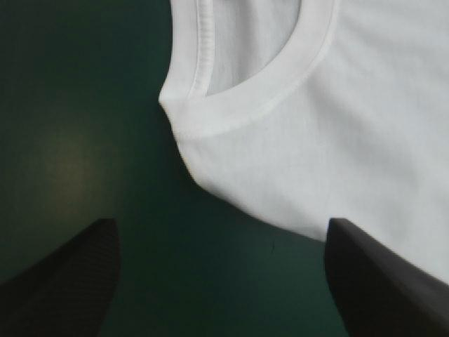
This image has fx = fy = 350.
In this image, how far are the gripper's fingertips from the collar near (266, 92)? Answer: About 12.3 centimeters from the collar near (266, 92).
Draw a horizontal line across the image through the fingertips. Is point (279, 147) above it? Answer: Yes.
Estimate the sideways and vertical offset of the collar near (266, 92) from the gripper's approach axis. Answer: Go 2.8 centimeters right and 2.9 centimeters up.
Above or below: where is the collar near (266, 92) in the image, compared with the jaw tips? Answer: The collar near (266, 92) appears above the jaw tips in the image.
